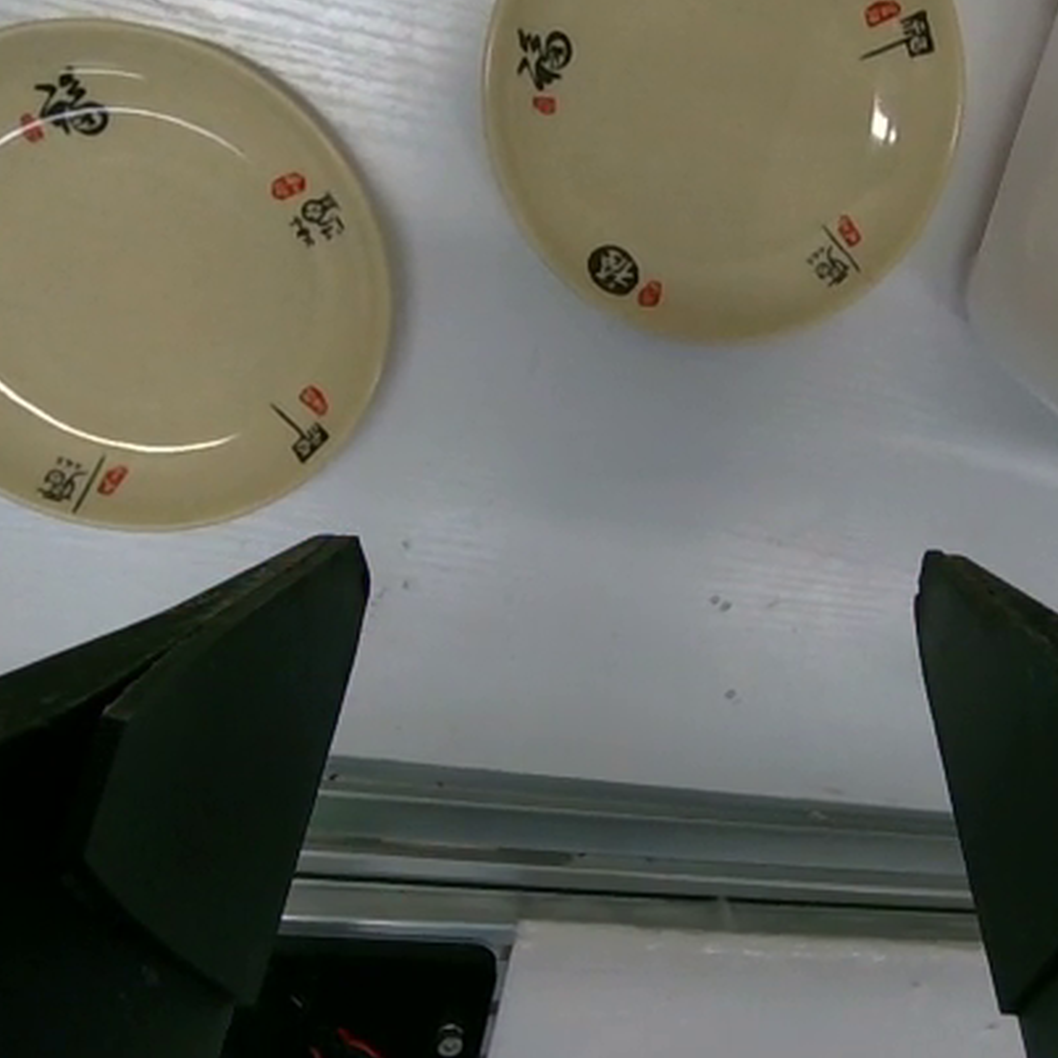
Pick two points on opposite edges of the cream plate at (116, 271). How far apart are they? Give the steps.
Physical size ≈ 14.9 cm
Edges: (112, 24), (112, 523)
Apparent size = 523 - 24 = 499 px
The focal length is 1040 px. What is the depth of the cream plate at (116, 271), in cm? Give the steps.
Distance from the camera = focal length · physical size / apparent size = 1040 · 14.9 / 499 = 31.1 cm
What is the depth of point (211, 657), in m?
0.103
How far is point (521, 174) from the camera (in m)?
0.319
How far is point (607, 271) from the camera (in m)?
0.333
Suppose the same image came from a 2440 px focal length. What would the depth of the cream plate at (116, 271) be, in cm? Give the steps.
Distance from the camera = focal length · physical size / apparent size = 2440 · 14.9 / 499 = 72.9 cm
